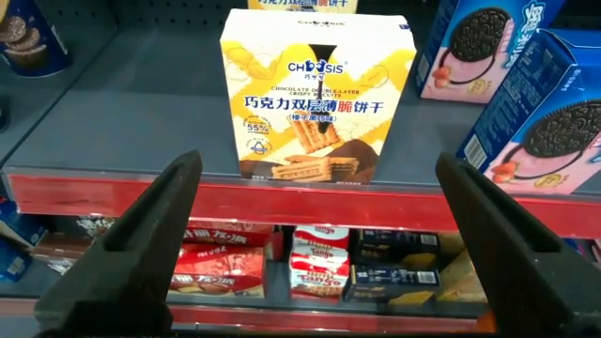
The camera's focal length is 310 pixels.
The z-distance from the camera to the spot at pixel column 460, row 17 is 11 inches.
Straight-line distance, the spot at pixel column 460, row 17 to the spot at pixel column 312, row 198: 8 inches.
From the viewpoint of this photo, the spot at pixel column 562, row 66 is 7 inches away.
